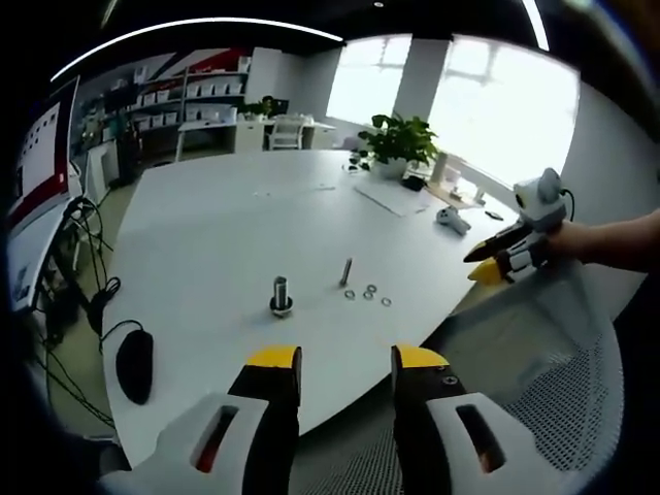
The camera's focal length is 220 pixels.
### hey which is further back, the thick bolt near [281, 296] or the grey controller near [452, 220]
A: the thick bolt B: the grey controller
B

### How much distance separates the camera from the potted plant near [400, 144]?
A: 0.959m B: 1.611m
A

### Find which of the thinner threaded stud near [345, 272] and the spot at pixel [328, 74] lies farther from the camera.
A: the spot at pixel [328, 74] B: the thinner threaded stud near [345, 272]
A

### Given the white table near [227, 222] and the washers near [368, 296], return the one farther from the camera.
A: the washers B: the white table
B

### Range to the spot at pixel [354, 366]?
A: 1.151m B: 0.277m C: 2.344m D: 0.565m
B

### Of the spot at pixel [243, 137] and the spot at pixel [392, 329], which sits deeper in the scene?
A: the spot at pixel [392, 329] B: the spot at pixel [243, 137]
B

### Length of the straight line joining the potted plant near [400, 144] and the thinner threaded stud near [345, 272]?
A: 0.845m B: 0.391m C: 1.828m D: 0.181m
A

